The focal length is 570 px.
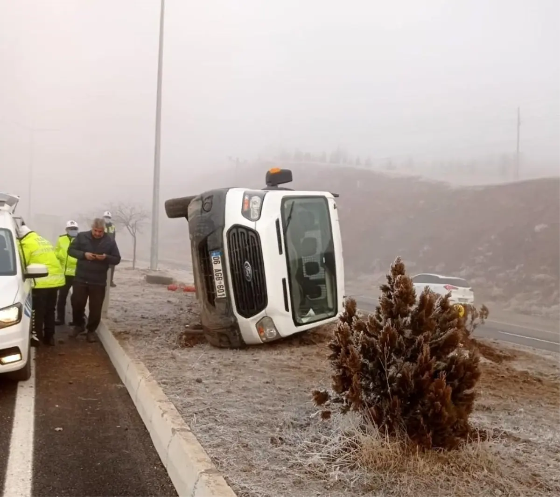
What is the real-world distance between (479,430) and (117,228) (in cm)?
3360

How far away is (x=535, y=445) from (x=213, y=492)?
2.32 metres

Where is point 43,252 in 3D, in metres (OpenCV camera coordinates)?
(-3.03, 0.05, 7.31)

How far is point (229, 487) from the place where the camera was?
3188 millimetres

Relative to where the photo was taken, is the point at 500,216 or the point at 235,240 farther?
the point at 500,216

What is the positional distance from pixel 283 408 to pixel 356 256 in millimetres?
39456

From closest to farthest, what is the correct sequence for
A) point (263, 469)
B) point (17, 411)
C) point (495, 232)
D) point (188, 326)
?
1. point (263, 469)
2. point (17, 411)
3. point (188, 326)
4. point (495, 232)

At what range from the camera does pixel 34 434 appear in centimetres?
443

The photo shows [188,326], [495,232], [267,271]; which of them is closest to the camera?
[267,271]

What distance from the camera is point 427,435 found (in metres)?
3.52

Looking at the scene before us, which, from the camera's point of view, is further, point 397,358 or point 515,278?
point 515,278

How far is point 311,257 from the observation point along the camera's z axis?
293 inches

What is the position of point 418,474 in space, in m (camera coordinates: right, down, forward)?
(0.82, 1.33, 3.36)

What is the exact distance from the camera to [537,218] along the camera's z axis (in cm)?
3847

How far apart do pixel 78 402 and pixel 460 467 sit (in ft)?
11.4

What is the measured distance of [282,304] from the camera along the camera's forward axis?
23.3ft

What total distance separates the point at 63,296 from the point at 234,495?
675 centimetres

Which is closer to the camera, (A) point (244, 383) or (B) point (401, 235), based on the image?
(A) point (244, 383)

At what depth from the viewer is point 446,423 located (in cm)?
353

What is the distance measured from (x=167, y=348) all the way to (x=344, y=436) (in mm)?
3764

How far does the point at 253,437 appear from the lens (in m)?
4.06

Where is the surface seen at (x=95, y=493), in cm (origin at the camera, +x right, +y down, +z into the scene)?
(-112, 149, 348)

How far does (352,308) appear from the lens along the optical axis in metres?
4.13
